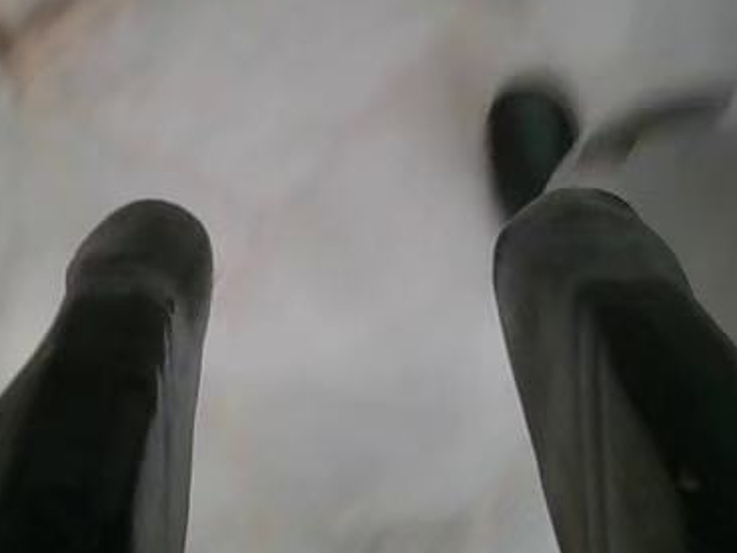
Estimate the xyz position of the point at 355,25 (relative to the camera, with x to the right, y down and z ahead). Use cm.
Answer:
(-0.9, -18.2, 56.8)

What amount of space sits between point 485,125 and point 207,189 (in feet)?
0.701

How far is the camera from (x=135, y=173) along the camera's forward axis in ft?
1.969

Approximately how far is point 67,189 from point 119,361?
584 millimetres

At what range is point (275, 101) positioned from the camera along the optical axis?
0.584m

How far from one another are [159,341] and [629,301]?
0.140 feet

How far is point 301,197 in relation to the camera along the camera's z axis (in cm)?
60.4

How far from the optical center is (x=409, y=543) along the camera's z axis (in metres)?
0.684

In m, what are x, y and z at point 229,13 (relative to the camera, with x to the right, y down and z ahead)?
(-0.102, -0.193, 0.566)

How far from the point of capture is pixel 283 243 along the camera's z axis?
61.6 cm

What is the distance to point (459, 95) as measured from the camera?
0.582m

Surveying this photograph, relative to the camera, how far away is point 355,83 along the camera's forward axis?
1.903 feet

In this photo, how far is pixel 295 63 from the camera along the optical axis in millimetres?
576

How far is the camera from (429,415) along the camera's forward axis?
64.9 centimetres

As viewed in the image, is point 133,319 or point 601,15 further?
point 601,15

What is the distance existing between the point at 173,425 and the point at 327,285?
553 mm

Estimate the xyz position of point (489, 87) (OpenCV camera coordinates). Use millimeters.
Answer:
(87, -138, 579)

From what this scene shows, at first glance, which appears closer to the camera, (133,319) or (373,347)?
(133,319)

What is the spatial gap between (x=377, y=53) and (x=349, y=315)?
0.202 m

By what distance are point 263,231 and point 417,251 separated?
11.9 centimetres
